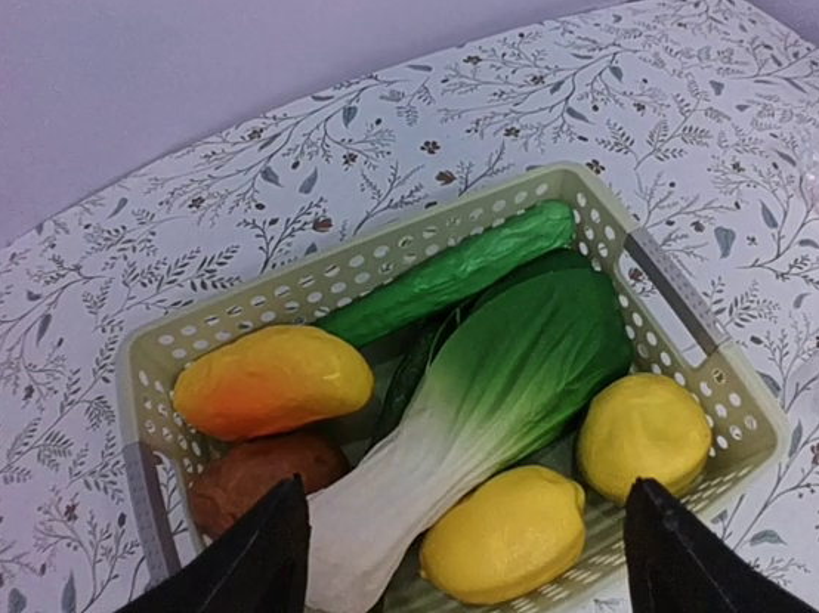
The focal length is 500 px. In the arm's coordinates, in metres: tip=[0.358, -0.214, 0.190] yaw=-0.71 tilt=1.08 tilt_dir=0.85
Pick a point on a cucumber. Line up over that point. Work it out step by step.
Cucumber: at (467, 266)
Where the gripper would land: (465, 543)
Error right in the image ≈ 0.002 m
Error up in the image ≈ 0.151 m
Image right, in the arm's axes = (cos(yaw), sin(yaw)) = (cos(-0.71), sin(-0.71)) = (0.758, -0.652)
Image up, in the arm's axes = (-sin(yaw), cos(yaw)) = (0.652, 0.758)
Move = error right × image right + error up × image up = 0.002 × (0.758, -0.652) + 0.151 × (0.652, 0.758) = (0.100, 0.113) m
Goal = tip + move = (0.358, -0.214) + (0.100, 0.113) = (0.458, -0.101) m
Distance to move = √(0.100² + 0.113²) = 0.151 m
Already lined up (within 0.02 m)? 0.151 ≥ 0.02, so no
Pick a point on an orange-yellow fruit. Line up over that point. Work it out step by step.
Orange-yellow fruit: at (284, 377)
Where the gripper would land: (465, 543)
Error right in the image ≈ -0.089 m
Error up in the image ≈ 0.076 m
Image right, in the arm's axes = (cos(yaw), sin(yaw)) = (cos(-0.71), sin(-0.71)) = (0.758, -0.652)
Image up, in the arm's axes = (-sin(yaw), cos(yaw)) = (0.652, 0.758)
Move = error right × image right + error up × image up = -0.089 × (0.758, -0.652) + 0.076 × (0.652, 0.758) = (-0.018, 0.116) m
Goal = tip + move = (0.358, -0.214) + (-0.018, 0.116) = (0.340, -0.098) m
Distance to move = √((-0.018)² + 0.116²) = 0.117 m
Already lined up (within 0.02 m)? 0.117 ≥ 0.02, so no
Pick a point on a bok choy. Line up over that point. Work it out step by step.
Bok choy: at (540, 343)
Where the gripper would land: (465, 543)
Error right in the image ≈ 0.038 m
Error up in the image ≈ 0.097 m
Image right, in the arm's axes = (cos(yaw), sin(yaw)) = (cos(-0.71), sin(-0.71)) = (0.758, -0.652)
Image up, in the arm's axes = (-sin(yaw), cos(yaw)) = (0.652, 0.758)
Move = error right × image right + error up × image up = 0.038 × (0.758, -0.652) + 0.097 × (0.652, 0.758) = (0.092, 0.049) m
Goal = tip + move = (0.358, -0.214) + (0.092, 0.049) = (0.450, -0.165) m
Distance to move = √(0.092² + 0.049²) = 0.104 m
Already lined up (within 0.02 m)? 0.104 ≥ 0.02, so no
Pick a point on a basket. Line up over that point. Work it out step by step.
Basket: at (747, 420)
Where the gripper would land: (465, 543)
Error right in the image ≈ 0.140 m
Error up in the image ≈ 0.045 m
Image right, in the arm's axes = (cos(yaw), sin(yaw)) = (cos(-0.71), sin(-0.71)) = (0.758, -0.652)
Image up, in the arm's axes = (-sin(yaw), cos(yaw)) = (0.652, 0.758)
Move = error right × image right + error up × image up = 0.140 × (0.758, -0.652) + 0.045 × (0.652, 0.758) = (0.135, -0.057) m
Goal = tip + move = (0.358, -0.214) + (0.135, -0.057) = (0.493, -0.271) m
Distance to move = √(0.135² + (-0.057)²) = 0.147 m
Already lined up (within 0.02 m)? 0.147 ≥ 0.02, so no
